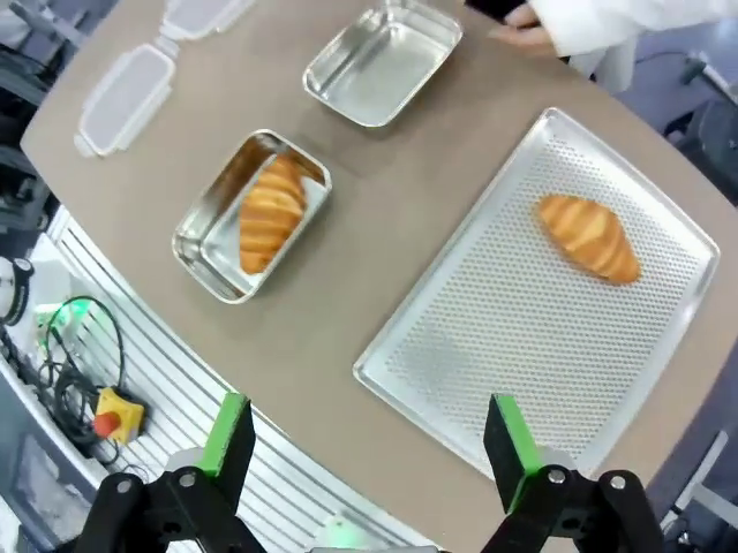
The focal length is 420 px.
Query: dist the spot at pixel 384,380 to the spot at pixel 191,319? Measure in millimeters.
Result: Around 256 mm.
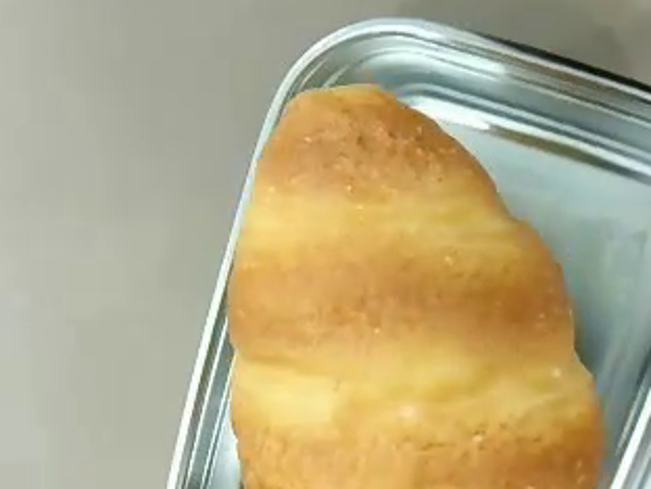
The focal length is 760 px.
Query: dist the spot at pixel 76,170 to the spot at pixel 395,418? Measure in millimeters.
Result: Around 195 mm.
